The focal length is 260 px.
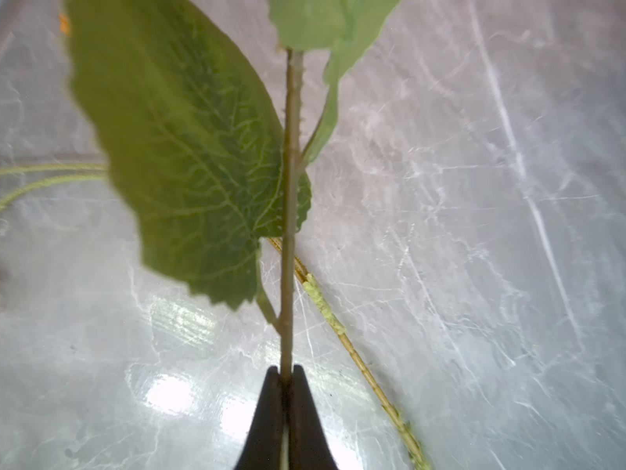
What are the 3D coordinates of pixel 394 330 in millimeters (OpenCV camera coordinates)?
(62, 69, 213)

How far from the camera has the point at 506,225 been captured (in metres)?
0.239

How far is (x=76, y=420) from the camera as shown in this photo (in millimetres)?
158

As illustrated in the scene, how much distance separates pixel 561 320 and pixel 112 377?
355 millimetres

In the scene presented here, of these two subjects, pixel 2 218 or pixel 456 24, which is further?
pixel 456 24

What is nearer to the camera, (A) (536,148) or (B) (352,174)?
(B) (352,174)

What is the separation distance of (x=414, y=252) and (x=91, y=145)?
0.247 metres

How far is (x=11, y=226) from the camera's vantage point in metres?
0.151

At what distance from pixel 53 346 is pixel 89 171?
110 millimetres

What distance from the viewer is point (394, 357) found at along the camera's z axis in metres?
0.212

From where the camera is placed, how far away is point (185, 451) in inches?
6.85

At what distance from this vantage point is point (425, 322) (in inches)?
8.62

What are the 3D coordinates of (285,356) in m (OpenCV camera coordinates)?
(-0.010, 0.039, 0.092)

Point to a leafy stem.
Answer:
[290,203]

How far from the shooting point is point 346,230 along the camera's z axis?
206 mm

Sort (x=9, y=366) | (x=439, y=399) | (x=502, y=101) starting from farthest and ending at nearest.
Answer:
(x=502, y=101), (x=439, y=399), (x=9, y=366)

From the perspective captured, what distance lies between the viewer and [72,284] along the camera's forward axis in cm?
15.9

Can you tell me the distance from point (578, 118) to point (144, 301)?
388 millimetres
